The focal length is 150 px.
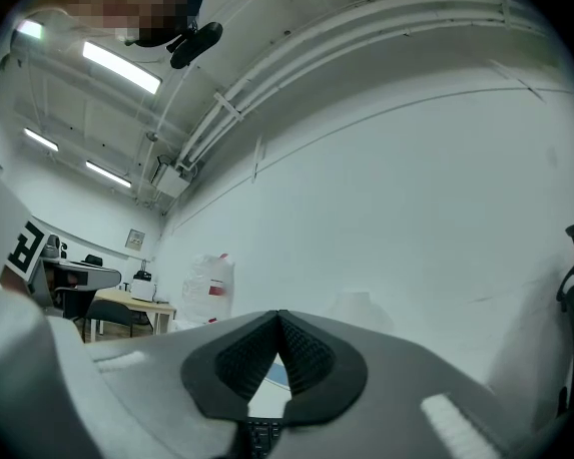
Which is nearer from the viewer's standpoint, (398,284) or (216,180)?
(398,284)

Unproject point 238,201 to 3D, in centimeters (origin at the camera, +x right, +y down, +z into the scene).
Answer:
(-45.2, -26.3, 137.6)

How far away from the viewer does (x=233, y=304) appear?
3.025 ft

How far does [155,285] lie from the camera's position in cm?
156.1

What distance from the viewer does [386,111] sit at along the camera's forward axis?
753 mm

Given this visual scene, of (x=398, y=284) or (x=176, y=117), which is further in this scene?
(x=176, y=117)

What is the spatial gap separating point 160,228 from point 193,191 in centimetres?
257.1

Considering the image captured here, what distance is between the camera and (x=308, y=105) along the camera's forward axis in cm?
137.9

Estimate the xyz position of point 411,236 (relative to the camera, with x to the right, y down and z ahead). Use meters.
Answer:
(0.484, 0.023, 0.502)

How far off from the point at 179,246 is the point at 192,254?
0.761 metres

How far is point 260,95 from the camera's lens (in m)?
1.186

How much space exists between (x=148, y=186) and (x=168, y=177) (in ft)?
5.173

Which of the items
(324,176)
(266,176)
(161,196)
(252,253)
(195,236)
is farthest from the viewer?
(161,196)

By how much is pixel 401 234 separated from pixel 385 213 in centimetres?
11.0

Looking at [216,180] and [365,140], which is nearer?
[365,140]

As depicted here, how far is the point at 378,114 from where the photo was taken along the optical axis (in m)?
0.783

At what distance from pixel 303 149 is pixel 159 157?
2666 mm

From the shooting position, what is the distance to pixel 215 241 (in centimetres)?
138.0

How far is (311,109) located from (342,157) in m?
0.929

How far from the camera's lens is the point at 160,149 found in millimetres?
2198

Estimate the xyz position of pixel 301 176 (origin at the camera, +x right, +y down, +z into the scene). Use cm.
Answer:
(9.6, -35.2, 98.6)

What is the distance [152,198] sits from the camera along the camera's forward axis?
3.432 m

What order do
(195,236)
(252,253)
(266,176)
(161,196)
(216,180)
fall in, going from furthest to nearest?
(161,196) > (216,180) > (195,236) > (266,176) > (252,253)
